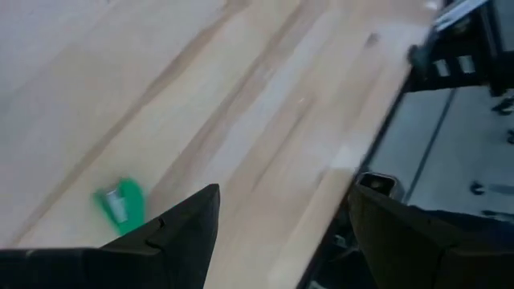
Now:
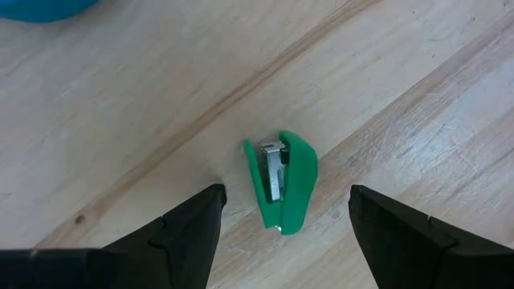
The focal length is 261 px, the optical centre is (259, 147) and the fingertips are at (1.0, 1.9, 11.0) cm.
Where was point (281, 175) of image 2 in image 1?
[123, 204]
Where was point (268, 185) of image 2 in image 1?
[114, 214]
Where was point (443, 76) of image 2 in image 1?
[214, 122]
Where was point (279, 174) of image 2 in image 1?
[122, 204]
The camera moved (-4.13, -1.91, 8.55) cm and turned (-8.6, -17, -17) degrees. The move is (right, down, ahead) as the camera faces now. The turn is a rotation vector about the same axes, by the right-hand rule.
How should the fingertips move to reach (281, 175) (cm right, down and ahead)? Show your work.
In image 1: (123, 204)
Lens distortion: small
Without the rotation = (123, 204) rotated by (8.6, 17, 17) degrees = (207, 134)
Disparity in x = 207 - 281 = -74 px
Pixels from centre = 207 - 259 = -52 px
Depth = (focal length * move right - pixels from centre * move ahead) / disparity = (261 * (-4.13) - (-52) * 8.55) / (-74) = (-1077.93 - (-444.6)) / (-74) = -633.33 / (-74) = 8.6 cm
Right of the camera = (x - centre x) * depth / focal length = (281 - 259) * 8.6 / 261 = 0.7 cm
Down from the camera = (y - centre y) * depth / focal length = (175 - 147) * 8.6 / 261 = 0.9 cm
From the fingertips = (right, down, depth) - fingertips = (0.7, 0.9, 8.6) - (1.0, 1.9, 11.0) = (-0.3, -1.0, -2.4) cm
Between the fingers? maybe
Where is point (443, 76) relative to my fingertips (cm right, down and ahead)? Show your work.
In image 1: (214, 122)
Lens distortion: small
Without the rotation = (214, 122) rotated by (8.6, 17, 17) degrees = (306, 81)
Disparity in x = 306 - 443 = -137 px
Pixels from centre = 306 - 259 = 47 px
Depth = (focal length * move right - pixels from centre * move ahead) / disparity = (261 * (-4.13) - 47 * 8.55) / (-137) = (-1077.93 - 401.85) / (-137) = -1479.78 / (-137) = 10.8 cm
Right of the camera: about 7.8 cm
Down from the camera: about -3.0 cm
From the fingertips = (right, down, depth) - fingertips = (7.8, -3.0, 10.8) - (1.0, 1.9, 11.0) = (6.8, -4.9, -0.2) cm
Between the fingers? no
